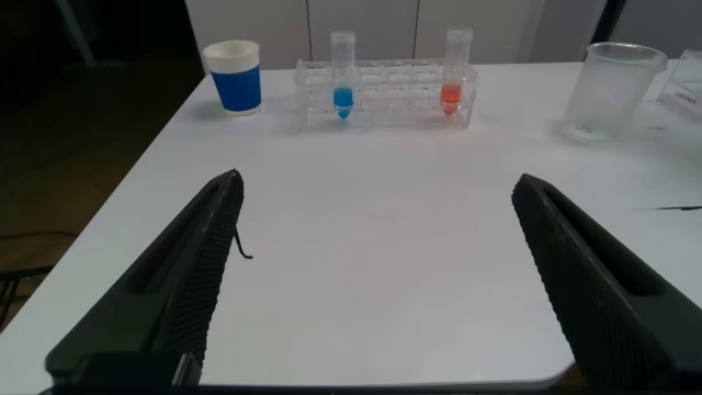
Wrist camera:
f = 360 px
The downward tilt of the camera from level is 40°.
